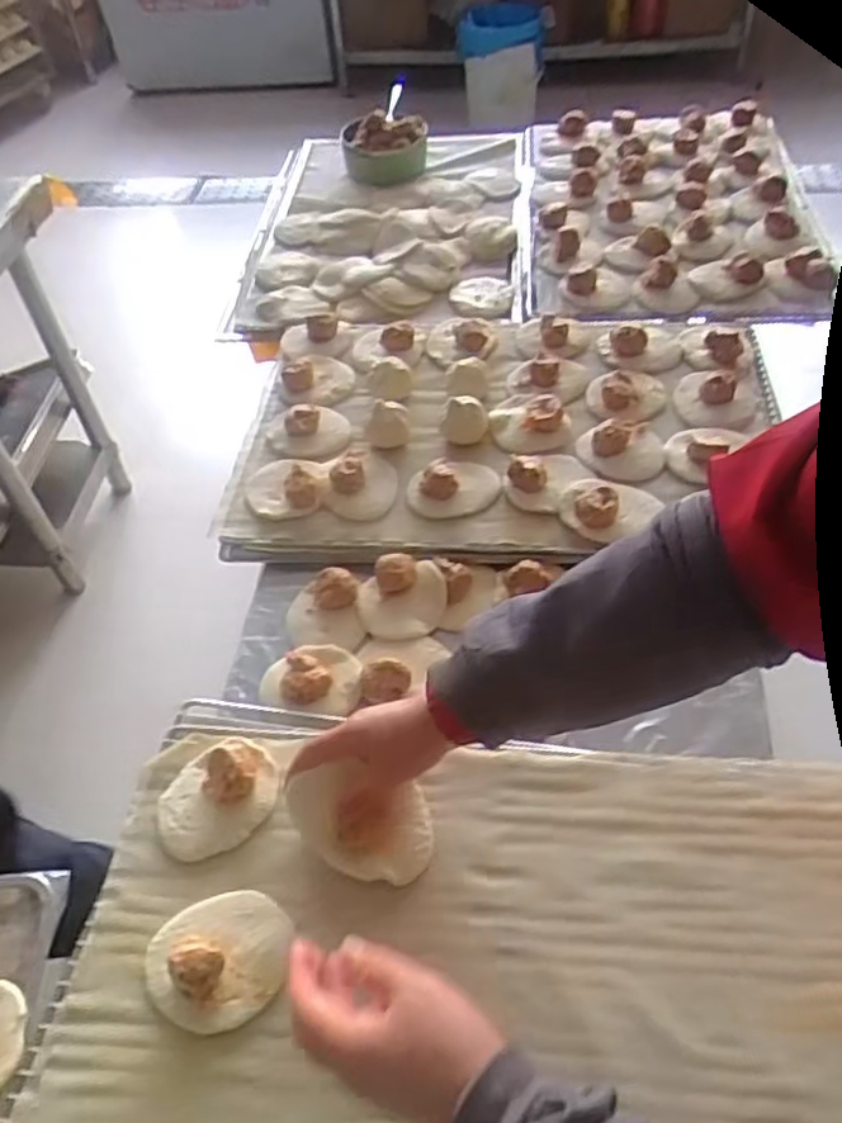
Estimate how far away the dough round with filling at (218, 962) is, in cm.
57.6
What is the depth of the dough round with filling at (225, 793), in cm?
66.5
